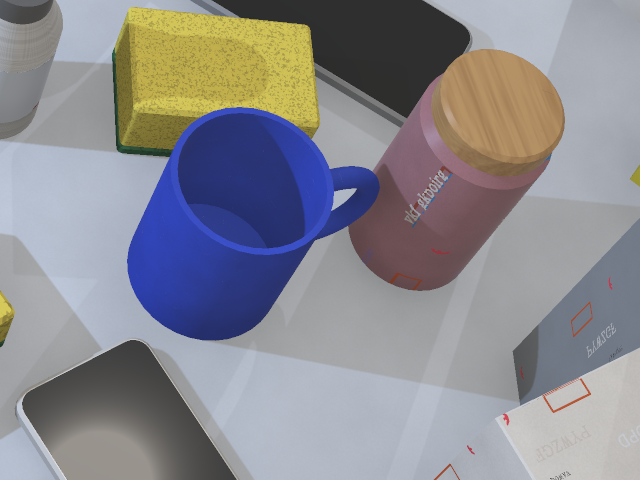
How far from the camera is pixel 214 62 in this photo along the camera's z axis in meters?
0.83

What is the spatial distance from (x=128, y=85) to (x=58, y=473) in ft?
0.61

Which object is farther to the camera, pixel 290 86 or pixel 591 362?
pixel 290 86

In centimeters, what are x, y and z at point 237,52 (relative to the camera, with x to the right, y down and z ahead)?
(-3.9, -8.8, 83.7)

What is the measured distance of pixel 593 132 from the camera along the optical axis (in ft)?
3.06

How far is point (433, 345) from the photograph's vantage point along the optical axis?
0.84 meters

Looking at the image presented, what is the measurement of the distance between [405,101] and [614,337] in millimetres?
196

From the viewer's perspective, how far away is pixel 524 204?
89.7 centimetres

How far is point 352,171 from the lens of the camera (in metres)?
0.78

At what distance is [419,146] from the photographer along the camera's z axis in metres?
0.77

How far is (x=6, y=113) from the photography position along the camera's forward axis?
2.631ft

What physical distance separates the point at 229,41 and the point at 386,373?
0.17 m

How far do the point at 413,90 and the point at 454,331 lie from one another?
0.13m

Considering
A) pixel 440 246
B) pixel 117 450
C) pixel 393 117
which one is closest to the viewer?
pixel 117 450

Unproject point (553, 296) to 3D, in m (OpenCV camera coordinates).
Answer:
(0.114, 0.028, 0.876)

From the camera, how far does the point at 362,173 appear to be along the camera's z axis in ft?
2.57

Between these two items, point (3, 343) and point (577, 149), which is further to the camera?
point (577, 149)
